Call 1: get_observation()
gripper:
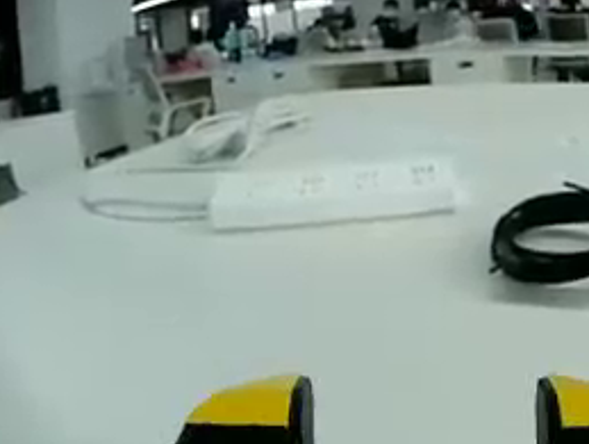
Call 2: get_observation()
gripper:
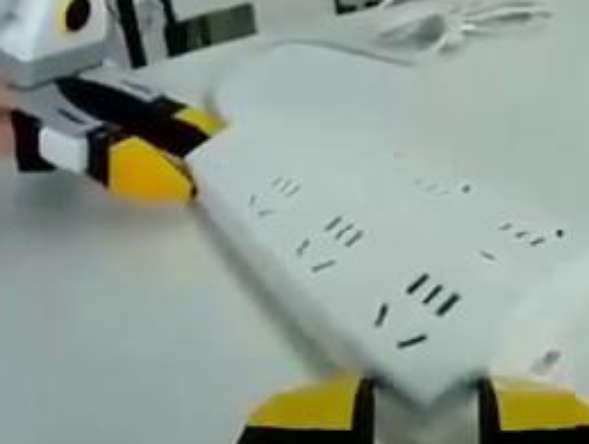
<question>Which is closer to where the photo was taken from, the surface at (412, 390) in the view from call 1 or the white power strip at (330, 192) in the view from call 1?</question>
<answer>the surface at (412, 390) in the view from call 1</answer>
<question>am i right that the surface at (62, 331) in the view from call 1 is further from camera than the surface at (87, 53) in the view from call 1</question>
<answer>no</answer>
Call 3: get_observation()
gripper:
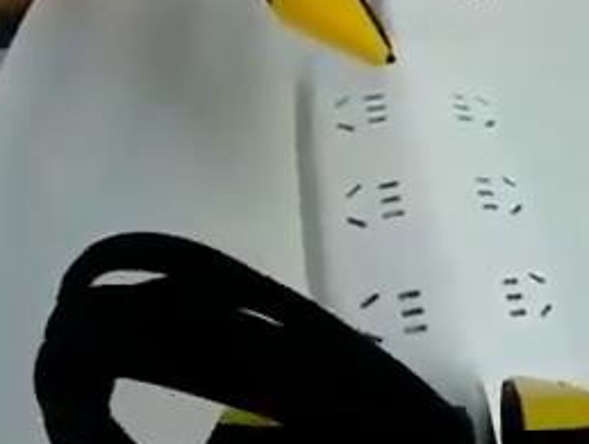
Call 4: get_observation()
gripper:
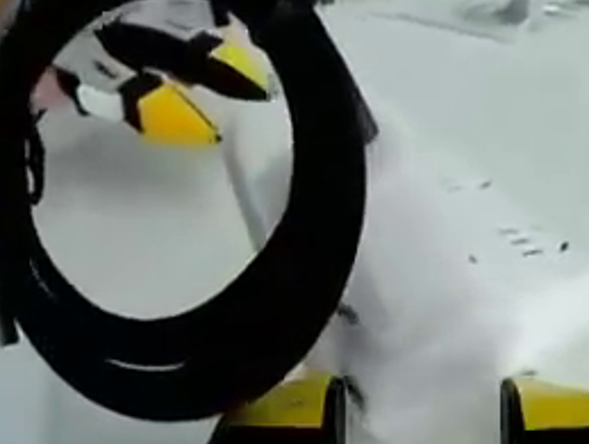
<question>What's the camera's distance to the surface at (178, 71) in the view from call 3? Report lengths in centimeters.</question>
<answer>~25.4 cm</answer>
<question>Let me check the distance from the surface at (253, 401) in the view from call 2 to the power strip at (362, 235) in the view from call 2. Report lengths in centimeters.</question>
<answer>~7.0 cm</answer>
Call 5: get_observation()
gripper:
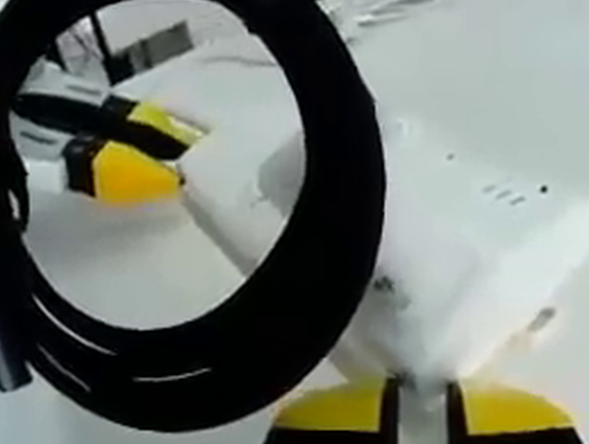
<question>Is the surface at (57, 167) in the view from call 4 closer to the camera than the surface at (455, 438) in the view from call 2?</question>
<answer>no</answer>
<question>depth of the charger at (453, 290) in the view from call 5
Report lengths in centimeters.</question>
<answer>~11.7 cm</answer>
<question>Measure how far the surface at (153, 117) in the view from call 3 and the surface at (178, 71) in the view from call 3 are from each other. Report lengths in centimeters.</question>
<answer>~3.3 cm</answer>
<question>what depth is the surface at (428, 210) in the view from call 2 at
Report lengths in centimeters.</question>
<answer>~17.2 cm</answer>
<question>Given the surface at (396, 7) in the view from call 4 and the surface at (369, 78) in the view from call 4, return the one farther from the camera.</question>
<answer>the surface at (396, 7) in the view from call 4</answer>
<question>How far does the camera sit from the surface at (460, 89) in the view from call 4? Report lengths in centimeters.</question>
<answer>~31.8 cm</answer>
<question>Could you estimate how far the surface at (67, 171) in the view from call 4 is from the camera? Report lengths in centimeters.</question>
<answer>~33.2 cm</answer>
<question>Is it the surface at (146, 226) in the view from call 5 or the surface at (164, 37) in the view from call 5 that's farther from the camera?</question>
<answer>the surface at (164, 37) in the view from call 5</answer>
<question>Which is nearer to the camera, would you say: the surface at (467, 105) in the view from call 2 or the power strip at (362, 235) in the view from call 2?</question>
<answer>the power strip at (362, 235) in the view from call 2</answer>
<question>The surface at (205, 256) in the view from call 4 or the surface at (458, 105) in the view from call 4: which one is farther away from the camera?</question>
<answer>the surface at (458, 105) in the view from call 4</answer>
